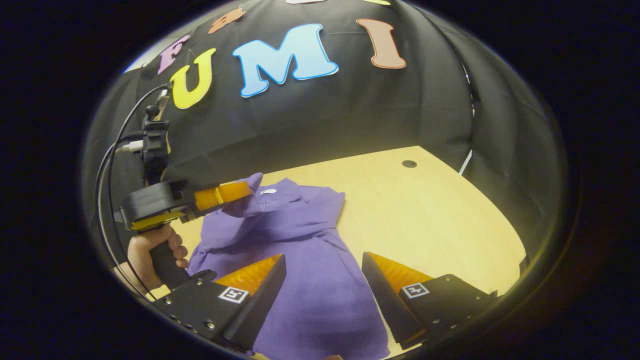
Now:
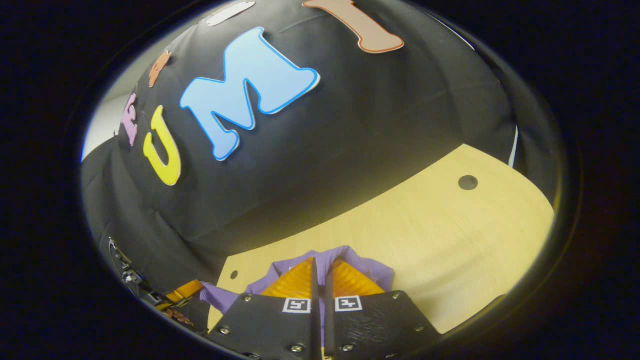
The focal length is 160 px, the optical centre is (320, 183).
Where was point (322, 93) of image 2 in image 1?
[332, 78]
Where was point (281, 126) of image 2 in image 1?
[299, 88]
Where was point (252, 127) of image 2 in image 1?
[281, 82]
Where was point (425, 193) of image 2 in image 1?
[374, 160]
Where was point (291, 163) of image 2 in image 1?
[293, 113]
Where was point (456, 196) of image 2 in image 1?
[395, 166]
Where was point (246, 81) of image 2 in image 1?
[292, 55]
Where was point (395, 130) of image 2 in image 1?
[368, 115]
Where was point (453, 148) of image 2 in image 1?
[409, 145]
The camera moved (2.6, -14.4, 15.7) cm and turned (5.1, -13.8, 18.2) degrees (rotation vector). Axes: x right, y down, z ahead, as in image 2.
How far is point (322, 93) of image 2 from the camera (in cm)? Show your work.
Same point in image 1: (332, 78)
Lens distortion: too large to triangulate
Depth ~ 27.0 cm
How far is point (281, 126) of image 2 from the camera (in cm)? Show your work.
Same point in image 1: (299, 88)
Lens distortion: too large to triangulate
Depth ~ 31.1 cm
